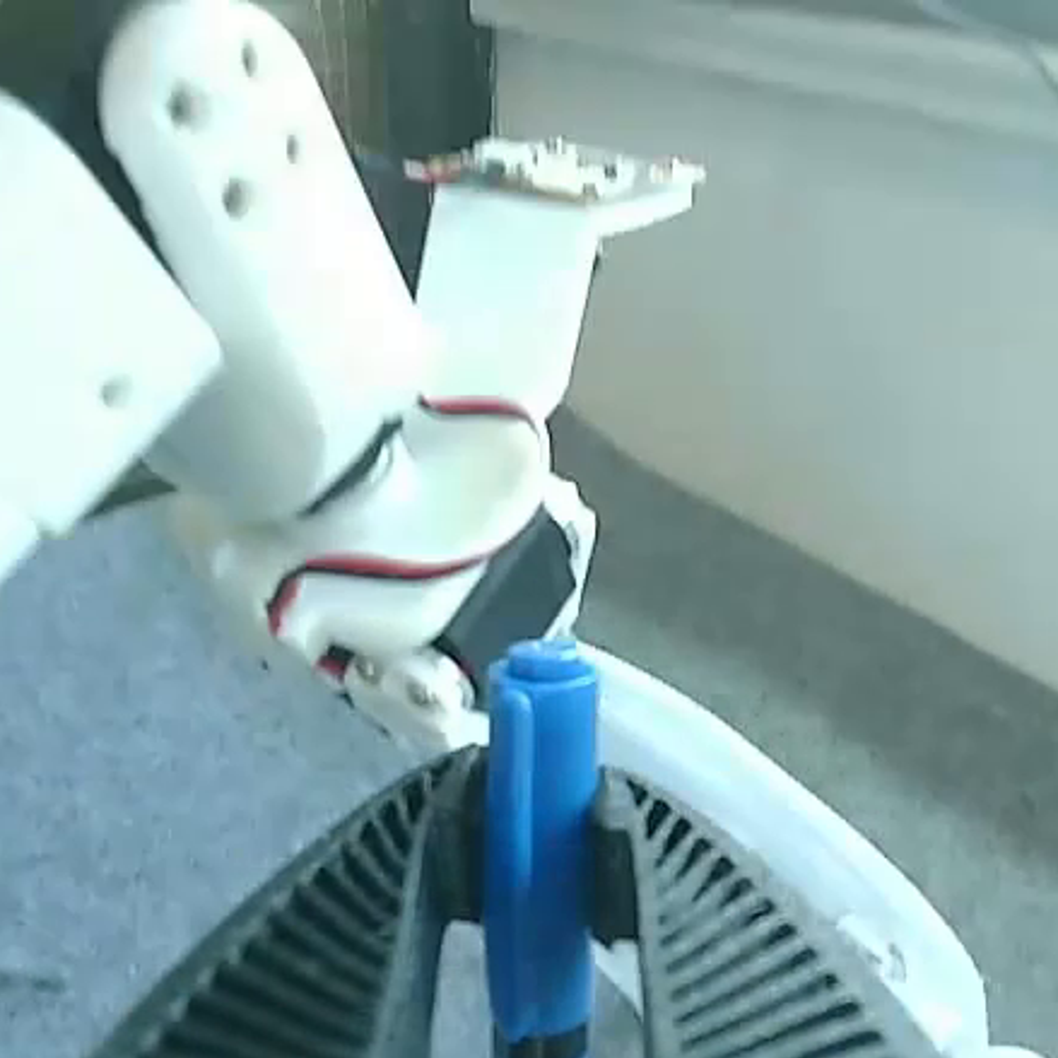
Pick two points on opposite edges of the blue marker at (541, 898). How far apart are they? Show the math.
Real size ≈ 1.2 cm
Opposite edges: (485, 897), (589, 900)
Size in the image = √((589 - 485)² + (900 - 897)²) = 104 px
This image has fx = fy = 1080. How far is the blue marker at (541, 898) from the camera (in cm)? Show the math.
Distance = focal length · real size / size in the image = 1080 · 1.2 / 104 = 12.5 cm
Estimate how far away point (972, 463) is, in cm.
52.7
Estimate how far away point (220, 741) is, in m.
0.48
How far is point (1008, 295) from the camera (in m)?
0.49
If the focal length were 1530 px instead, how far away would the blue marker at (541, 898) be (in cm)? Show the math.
Distance = focal length · real size / size in the image = 1530 · 1.2 / 104 = 17.7 cm
